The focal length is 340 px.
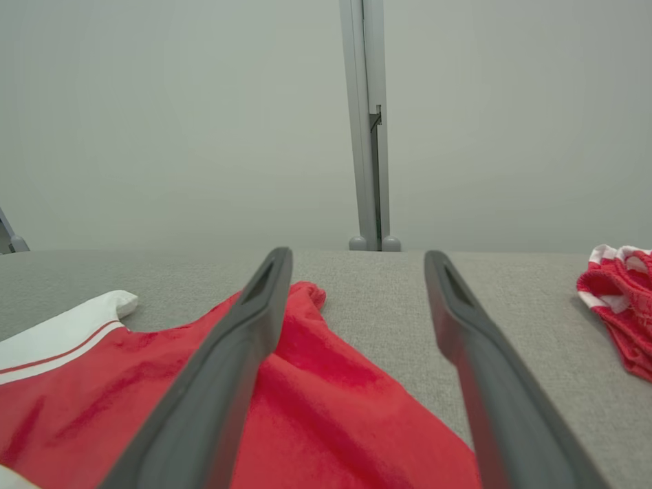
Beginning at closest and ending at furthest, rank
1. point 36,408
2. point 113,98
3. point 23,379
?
point 36,408 < point 23,379 < point 113,98

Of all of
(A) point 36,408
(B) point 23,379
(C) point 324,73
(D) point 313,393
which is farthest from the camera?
(C) point 324,73

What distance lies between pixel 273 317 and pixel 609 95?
0.66 meters

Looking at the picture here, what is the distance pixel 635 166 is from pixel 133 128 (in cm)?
97.1

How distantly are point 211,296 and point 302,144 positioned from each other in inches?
15.75

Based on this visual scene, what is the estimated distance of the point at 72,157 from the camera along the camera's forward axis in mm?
828

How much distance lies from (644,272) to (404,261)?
221 millimetres

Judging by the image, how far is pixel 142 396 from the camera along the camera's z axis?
0.23 metres

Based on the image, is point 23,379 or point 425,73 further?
point 425,73

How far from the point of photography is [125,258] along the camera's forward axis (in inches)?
18.85

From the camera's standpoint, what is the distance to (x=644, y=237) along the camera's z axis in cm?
55.6

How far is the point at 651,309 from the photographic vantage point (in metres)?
0.19

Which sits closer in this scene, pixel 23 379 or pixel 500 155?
pixel 23 379

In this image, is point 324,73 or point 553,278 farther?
point 324,73

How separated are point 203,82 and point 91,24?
24.4cm

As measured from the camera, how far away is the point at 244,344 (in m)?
0.07

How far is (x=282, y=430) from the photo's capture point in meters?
0.20

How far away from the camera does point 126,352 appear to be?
0.28 meters

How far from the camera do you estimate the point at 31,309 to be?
0.37 metres

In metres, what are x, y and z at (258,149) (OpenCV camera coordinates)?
(-0.134, -0.192, 0.690)

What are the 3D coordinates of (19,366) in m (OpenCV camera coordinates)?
(-0.238, 0.095, 0.277)

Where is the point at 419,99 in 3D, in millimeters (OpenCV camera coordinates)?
(162, -252, 563)

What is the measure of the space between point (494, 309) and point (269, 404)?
0.19 m
